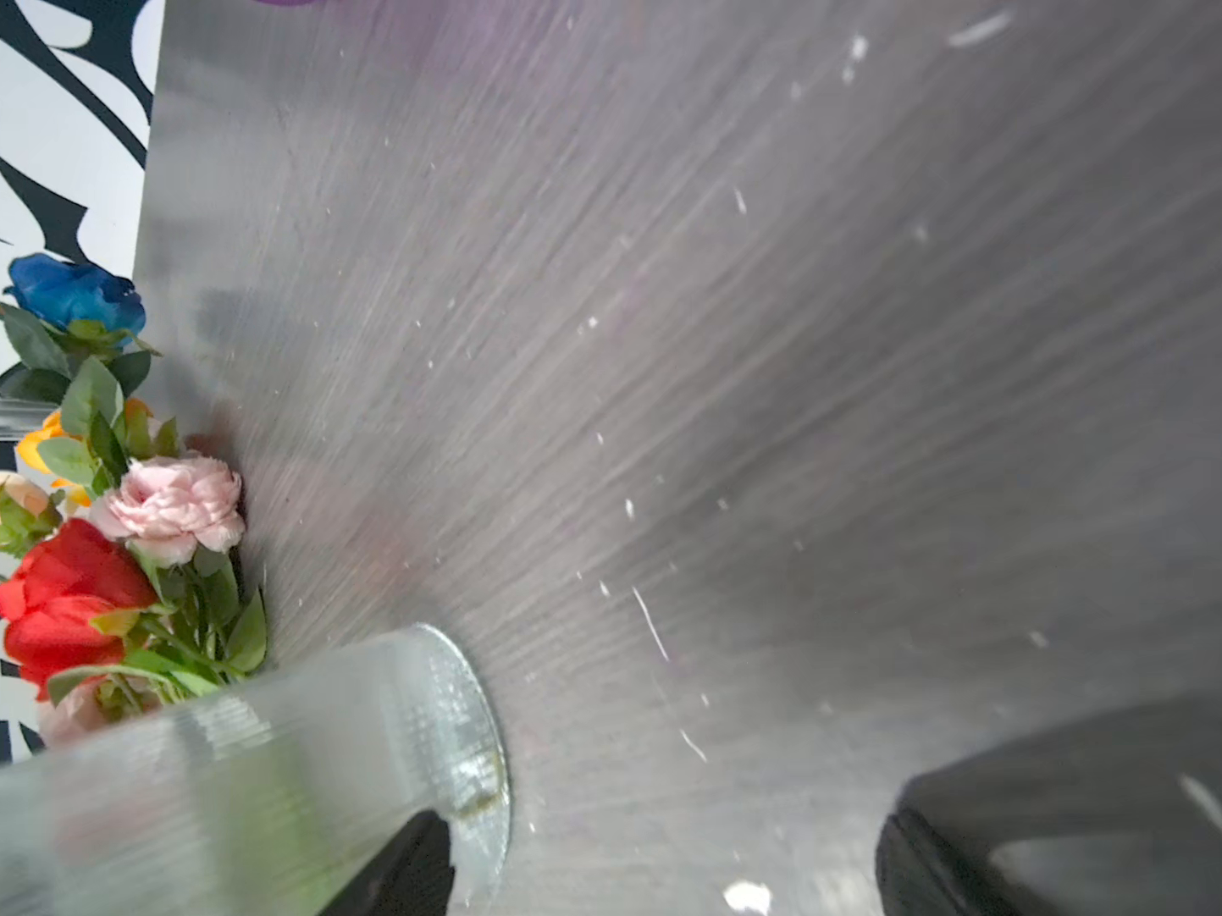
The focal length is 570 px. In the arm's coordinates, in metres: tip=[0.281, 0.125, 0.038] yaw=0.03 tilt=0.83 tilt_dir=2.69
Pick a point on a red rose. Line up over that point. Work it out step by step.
Red rose: pixel (75, 580)
Spot straight below the gripper: (761, 770)
Offset right in the image ≈ -0.352 m
Offset up in the image ≈ -0.003 m
Image right, in the arm's axes = (cos(yaw), sin(yaw)) = (cos(0.03), sin(0.03)) = (1.000, 0.030)
Image up, in the arm's axes = (-sin(yaw), cos(yaw)) = (-0.030, 1.000)
Move = offset right · image right + offset up · image up = -0.352 · (1.000, 0.030) + (-0.003) · (-0.030, 1.000) = (-0.352, -0.014) m
Goal = tip + move = (0.281, 0.125) + (-0.352, -0.014) = (-0.071, 0.111) m
Distance to move = √((-0.352)² + (-0.014)²) = 0.352 m
Lined up before moving (within 0.02 m)? 0.352 ≥ 0.02, so no
